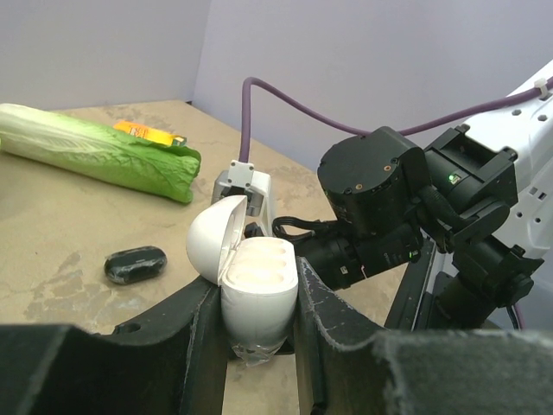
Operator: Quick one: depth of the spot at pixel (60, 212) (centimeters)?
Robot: About 42.4 cm
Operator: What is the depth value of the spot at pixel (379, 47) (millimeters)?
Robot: About 684 mm
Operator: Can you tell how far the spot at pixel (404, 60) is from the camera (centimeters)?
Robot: About 66.9 cm
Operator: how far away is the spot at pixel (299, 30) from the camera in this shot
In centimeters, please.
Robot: About 75.2 cm
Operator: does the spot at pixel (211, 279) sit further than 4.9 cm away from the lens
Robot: Yes
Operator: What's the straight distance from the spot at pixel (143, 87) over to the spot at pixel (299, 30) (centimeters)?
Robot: About 39.0 cm
